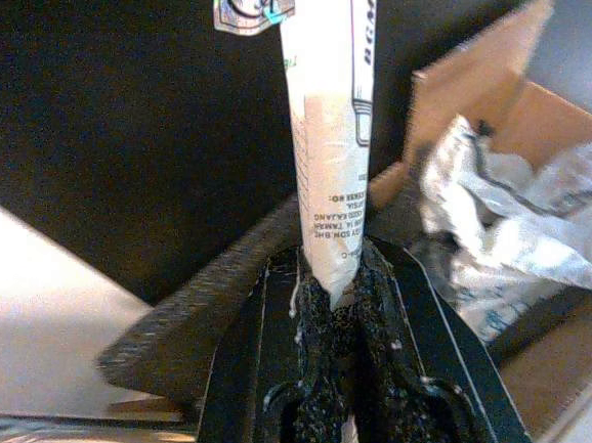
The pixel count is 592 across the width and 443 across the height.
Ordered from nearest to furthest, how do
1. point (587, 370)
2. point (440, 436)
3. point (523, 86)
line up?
1. point (440, 436)
2. point (587, 370)
3. point (523, 86)

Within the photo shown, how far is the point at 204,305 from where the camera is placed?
1.052 feet

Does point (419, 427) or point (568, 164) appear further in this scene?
point (568, 164)

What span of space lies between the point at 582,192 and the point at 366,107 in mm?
343

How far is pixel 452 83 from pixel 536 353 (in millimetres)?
249

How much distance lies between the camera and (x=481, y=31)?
35.6 centimetres

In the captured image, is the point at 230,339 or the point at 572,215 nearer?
the point at 230,339

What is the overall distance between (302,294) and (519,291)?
0.368 m

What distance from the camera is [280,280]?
7.5 cm

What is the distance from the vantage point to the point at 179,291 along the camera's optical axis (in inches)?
12.42

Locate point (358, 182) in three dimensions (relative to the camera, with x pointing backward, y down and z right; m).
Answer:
(-0.069, -0.006, 0.010)

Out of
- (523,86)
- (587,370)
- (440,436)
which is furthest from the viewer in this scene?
(523,86)

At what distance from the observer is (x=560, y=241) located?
325 millimetres

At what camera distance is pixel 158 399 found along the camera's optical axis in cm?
38.2

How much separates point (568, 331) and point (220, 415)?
1.304ft

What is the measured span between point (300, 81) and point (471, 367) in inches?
1.95

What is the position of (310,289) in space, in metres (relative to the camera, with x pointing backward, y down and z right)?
(-0.074, 0.012, 0.003)

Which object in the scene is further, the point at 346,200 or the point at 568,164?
the point at 568,164

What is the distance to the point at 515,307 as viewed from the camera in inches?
15.59

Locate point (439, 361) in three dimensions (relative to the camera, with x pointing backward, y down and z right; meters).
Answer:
(-0.061, 0.020, 0.021)

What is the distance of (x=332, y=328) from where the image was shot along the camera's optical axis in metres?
0.073

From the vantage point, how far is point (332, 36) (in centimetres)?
6.0
